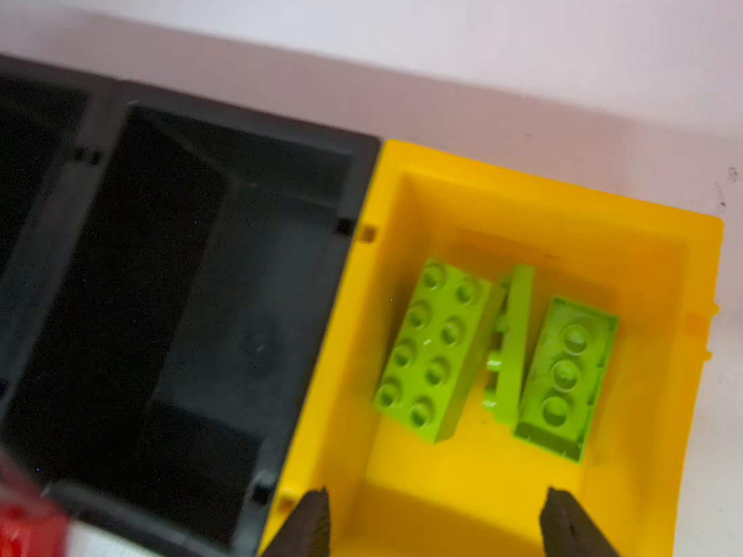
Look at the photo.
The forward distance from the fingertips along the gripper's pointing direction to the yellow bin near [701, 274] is 0.070 metres.
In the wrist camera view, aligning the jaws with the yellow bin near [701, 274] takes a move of 0.090 metres to the right and 0.014 metres up.
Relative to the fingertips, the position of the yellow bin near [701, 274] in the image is higher.
